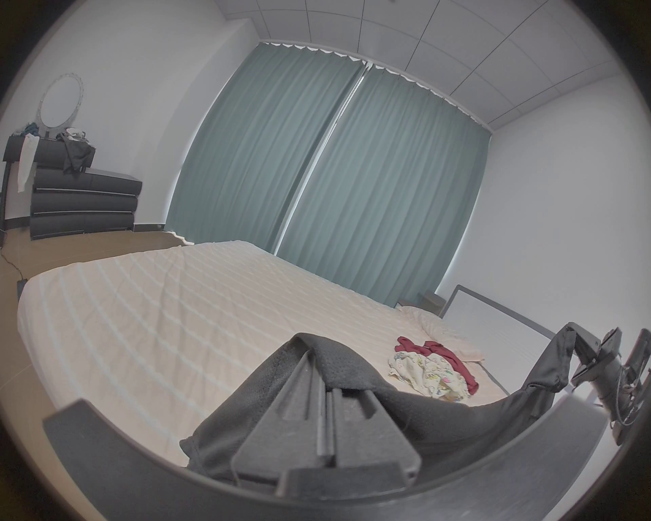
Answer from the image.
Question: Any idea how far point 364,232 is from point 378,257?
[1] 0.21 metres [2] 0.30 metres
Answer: [2] 0.30 metres

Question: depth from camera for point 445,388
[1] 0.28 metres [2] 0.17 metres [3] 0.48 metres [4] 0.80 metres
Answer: [3] 0.48 metres

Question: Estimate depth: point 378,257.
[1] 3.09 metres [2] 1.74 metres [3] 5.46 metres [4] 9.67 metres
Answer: [2] 1.74 metres

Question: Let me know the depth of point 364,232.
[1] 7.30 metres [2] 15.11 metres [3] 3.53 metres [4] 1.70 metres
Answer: [4] 1.70 metres

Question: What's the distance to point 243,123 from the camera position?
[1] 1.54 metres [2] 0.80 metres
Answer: [1] 1.54 metres

